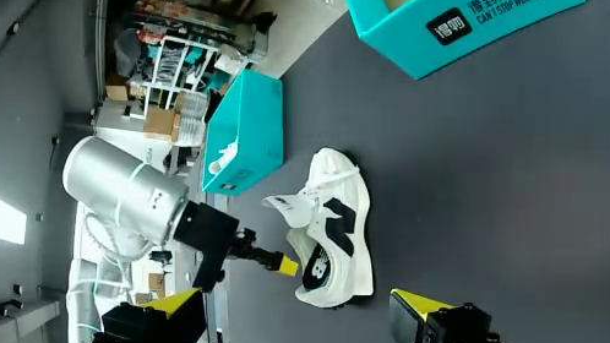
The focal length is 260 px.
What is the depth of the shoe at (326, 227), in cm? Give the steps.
Physical span ≈ 14.0 cm
Endpoints: (289, 241), (366, 214)
Span in pixels = √((366 − 289)² + (241 − 214)²) = 82 px
Depth = focal length × physical span / span in pixels = 260 × 14.0 / 82 = 44.4 cm
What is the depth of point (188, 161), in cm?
350.5
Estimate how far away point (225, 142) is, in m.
0.999
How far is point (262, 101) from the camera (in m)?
0.707
